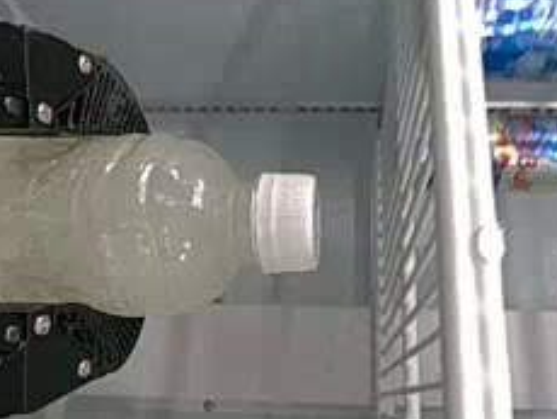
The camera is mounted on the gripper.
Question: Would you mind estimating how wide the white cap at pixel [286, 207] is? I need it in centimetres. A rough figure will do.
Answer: 2 cm.

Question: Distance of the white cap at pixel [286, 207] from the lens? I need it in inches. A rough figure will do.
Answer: 6 in.

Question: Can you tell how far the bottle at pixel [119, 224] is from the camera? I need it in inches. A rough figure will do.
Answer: 6 in.

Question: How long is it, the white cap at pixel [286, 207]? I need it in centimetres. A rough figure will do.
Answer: 3 cm.

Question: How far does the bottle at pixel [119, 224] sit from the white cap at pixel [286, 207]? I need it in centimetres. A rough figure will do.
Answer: 5 cm.

